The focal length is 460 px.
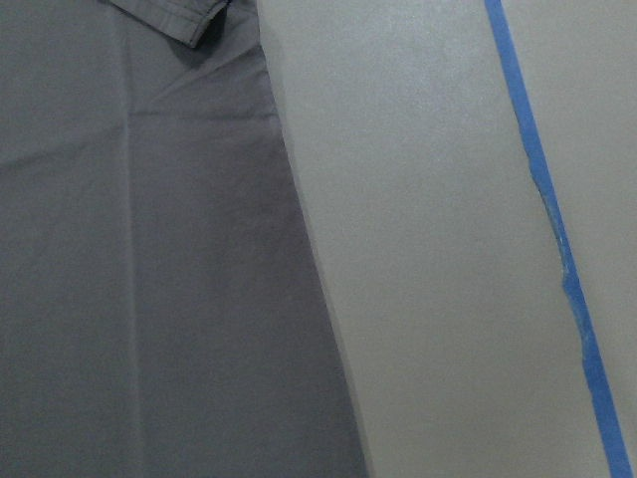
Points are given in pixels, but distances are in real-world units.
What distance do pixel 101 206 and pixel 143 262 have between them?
54 millimetres

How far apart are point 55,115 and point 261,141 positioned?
166 mm

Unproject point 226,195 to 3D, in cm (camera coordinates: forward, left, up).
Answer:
(30.2, 6.1, 2.7)

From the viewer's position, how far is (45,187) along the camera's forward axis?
33.1cm

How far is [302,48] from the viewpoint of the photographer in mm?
316

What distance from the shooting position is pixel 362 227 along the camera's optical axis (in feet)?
0.922

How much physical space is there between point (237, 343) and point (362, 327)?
0.077 meters

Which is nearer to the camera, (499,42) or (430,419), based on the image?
(430,419)

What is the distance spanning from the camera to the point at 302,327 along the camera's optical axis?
0.274 m

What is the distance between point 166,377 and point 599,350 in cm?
24.6

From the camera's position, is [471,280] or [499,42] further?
[499,42]

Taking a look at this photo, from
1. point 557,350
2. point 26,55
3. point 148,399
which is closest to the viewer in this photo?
point 557,350

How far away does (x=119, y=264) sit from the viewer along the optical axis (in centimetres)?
30.6

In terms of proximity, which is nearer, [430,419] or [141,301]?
[430,419]

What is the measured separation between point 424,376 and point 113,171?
24.6cm

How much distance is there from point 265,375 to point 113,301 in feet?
0.373

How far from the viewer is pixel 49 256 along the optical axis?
1.044 ft

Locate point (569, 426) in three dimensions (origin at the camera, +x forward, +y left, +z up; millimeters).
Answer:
(236, -129, -98)

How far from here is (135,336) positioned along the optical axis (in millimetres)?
292

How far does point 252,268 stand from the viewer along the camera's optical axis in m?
0.288

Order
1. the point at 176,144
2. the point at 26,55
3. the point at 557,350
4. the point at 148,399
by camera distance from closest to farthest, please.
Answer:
the point at 557,350 < the point at 148,399 < the point at 176,144 < the point at 26,55

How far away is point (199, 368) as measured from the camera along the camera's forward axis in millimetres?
280

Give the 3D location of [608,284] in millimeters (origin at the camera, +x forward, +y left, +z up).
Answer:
(247, -156, -25)
